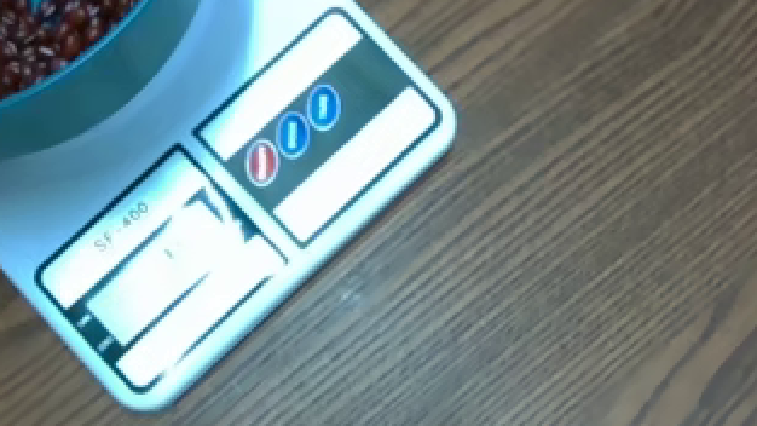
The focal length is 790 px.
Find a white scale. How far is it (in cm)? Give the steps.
Pixel: (158, 228)
Endpoints: (27, 299), (356, 6)
Span in pixels = sqrt((356 - 27)^2 + (299 - 6)^2) = 441 px
Physical span: about 15.1 cm
Depth = focal length * physical span / span in pixels = 790 * 15.1 / 441 = 27.0 cm
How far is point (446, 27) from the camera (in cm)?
29.1
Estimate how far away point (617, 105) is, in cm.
28.0
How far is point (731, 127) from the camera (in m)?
0.28
